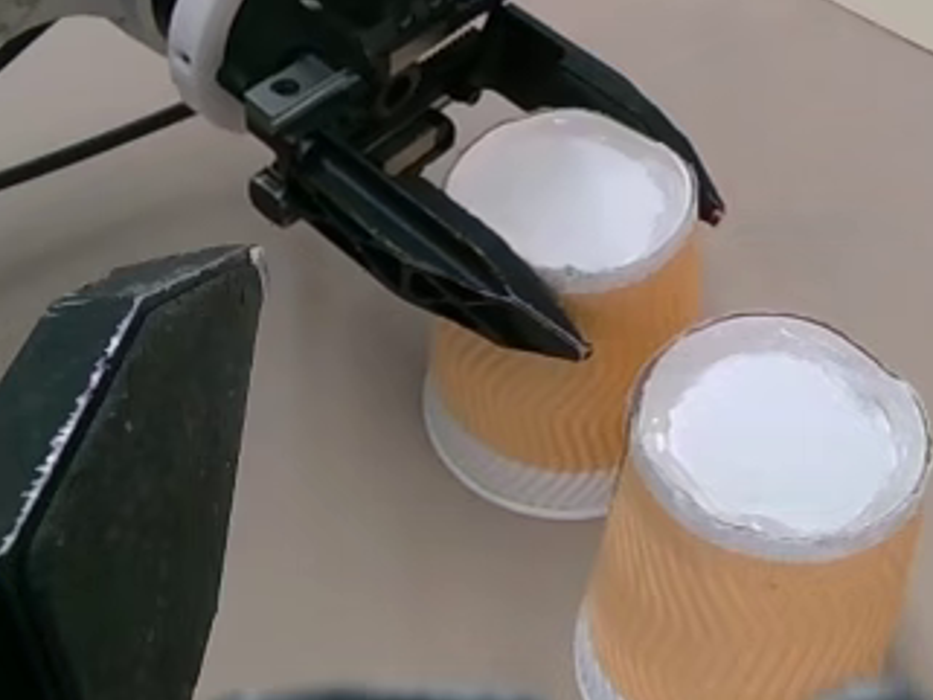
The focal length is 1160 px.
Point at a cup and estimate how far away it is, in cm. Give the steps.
Location: (594, 201)
Edges: (545, 515), (586, 113)
Size in pixels = √((586 - 545)² + (515 - 113)²) = 404 px
True size ≈ 9.5 cm
Distance = focal length · true size / size in pixels = 1160 · 9.5 / 404 = 27.3 cm
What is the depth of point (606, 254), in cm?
24.8
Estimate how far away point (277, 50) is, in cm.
26.4
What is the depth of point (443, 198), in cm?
24.9
